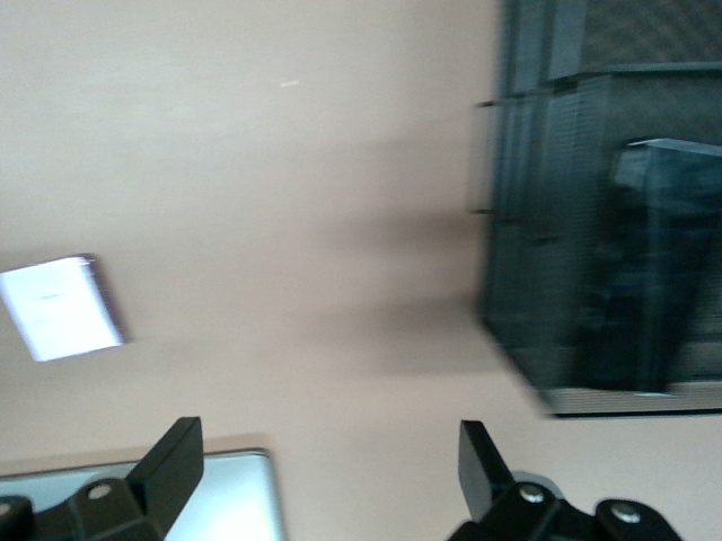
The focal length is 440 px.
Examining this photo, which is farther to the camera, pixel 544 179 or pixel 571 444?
pixel 571 444

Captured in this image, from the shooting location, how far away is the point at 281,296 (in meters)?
0.392

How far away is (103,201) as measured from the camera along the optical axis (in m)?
0.362

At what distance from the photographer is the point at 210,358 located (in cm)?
40.4

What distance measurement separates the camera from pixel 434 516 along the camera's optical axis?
0.468 metres

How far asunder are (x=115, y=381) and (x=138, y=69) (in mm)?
275

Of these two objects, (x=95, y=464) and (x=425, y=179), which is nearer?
(x=425, y=179)

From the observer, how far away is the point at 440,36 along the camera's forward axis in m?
0.342

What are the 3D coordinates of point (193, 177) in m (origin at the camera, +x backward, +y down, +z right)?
(-0.361, -0.079, -0.141)

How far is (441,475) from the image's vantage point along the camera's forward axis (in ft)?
1.488

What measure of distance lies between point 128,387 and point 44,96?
25.7 cm

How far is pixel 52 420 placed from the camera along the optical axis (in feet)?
1.350

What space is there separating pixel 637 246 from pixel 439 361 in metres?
0.211

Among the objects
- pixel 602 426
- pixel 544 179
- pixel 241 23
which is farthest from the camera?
pixel 602 426

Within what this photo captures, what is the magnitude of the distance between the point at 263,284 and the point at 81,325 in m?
0.161

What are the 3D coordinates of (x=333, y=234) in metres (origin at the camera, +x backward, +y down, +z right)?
(-0.380, -0.032, -0.027)

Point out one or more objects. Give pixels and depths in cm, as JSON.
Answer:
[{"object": "basket", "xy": [531, 225], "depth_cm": 28.3}]

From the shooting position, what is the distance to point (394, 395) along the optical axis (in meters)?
0.425
